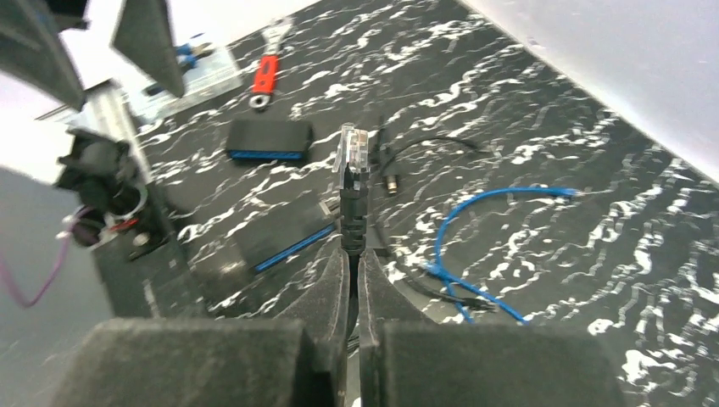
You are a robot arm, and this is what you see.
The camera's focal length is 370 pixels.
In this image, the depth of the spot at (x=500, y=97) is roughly 25.4 in.
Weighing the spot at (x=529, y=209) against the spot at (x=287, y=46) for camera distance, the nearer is the spot at (x=529, y=209).
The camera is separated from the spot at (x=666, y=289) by 18.5 in.
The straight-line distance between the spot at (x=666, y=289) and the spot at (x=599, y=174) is 7.2 in.
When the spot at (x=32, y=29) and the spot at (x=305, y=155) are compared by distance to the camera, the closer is the spot at (x=32, y=29).
